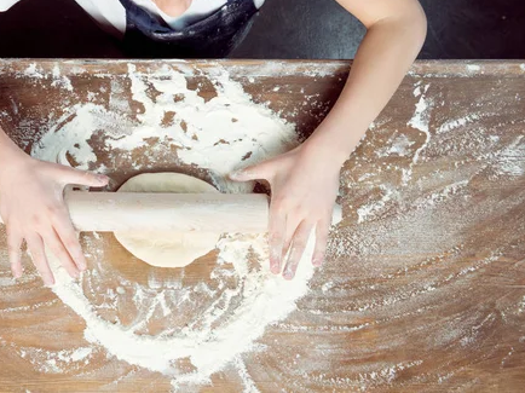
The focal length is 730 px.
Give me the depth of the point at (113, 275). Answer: Its depth is about 89.4 centimetres.
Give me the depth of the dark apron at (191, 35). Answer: Its depth is about 94.3 centimetres.
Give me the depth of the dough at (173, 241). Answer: Its depth is about 87.9 centimetres.
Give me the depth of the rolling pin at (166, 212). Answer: Its depth is about 83.1 centimetres.
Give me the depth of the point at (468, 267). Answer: Its depth is about 89.0 centimetres.
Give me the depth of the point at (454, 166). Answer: Its depth is about 89.1 centimetres.
